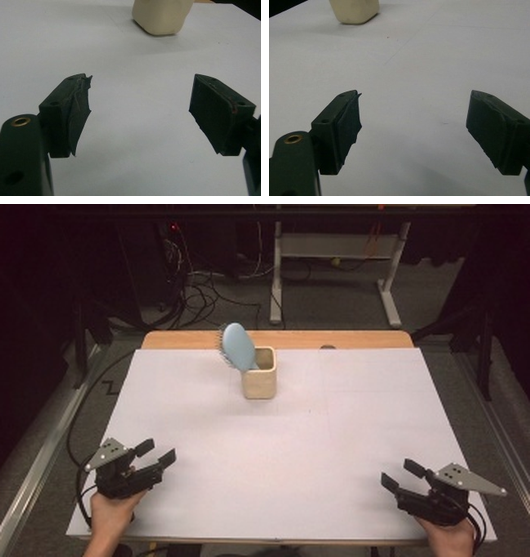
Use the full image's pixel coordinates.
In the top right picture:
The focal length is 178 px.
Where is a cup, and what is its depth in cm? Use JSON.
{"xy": [353, 10], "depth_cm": 34.1}
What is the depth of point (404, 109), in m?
0.18
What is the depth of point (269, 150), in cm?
16.8
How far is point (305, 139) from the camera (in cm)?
6.6
